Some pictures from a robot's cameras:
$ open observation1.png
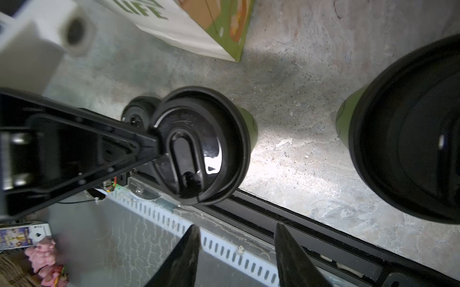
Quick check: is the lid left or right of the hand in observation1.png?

right

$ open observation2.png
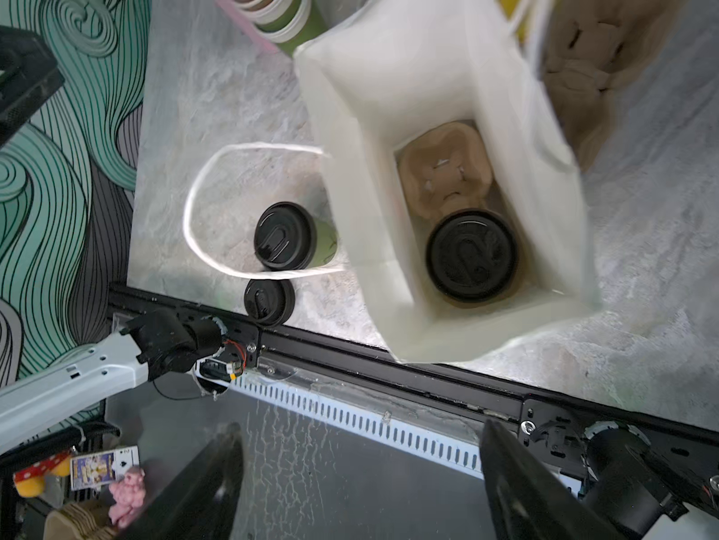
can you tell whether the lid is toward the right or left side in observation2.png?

right

